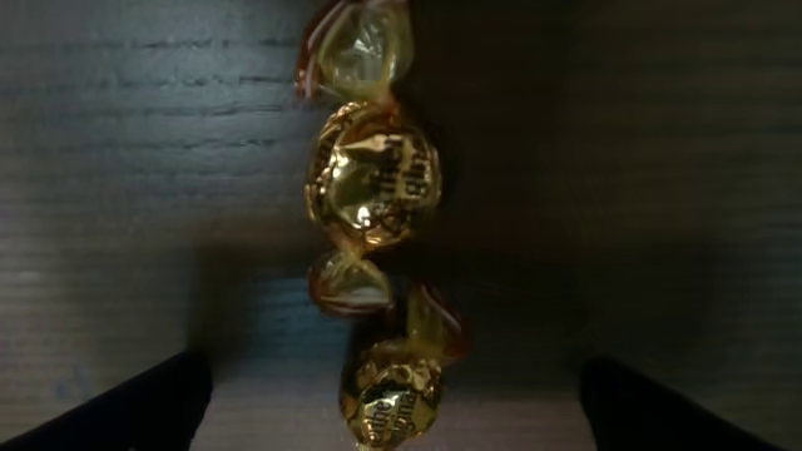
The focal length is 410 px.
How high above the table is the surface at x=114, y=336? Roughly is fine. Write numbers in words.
Zero millimetres
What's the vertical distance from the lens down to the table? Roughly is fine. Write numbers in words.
Seventy-five millimetres
